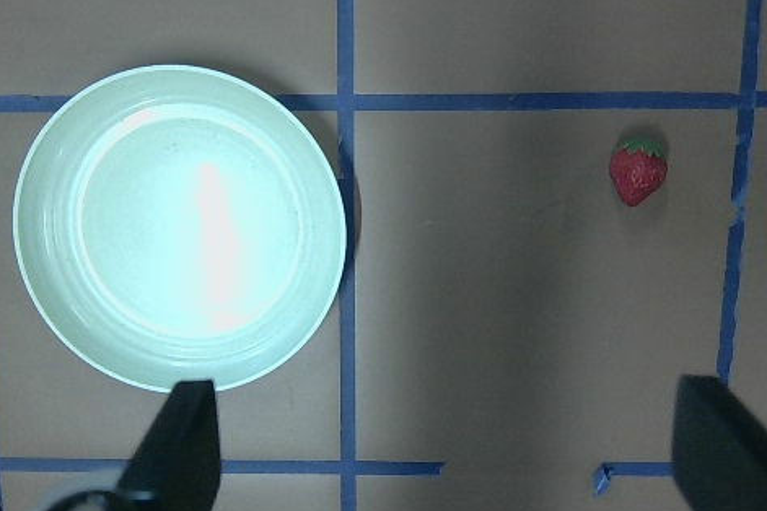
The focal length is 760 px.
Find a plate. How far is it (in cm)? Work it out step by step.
Position in the image: (183, 235)
Endpoints: (13, 227), (344, 227)
Span in pixels = 344 - 13 = 331 px
Real span ≈ 19.7 cm
Depth = focal length × real span / span in pixels = 760 × 19.7 / 331 = 45.2 cm
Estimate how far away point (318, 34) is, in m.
0.45
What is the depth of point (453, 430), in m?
0.49
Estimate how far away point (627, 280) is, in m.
0.47
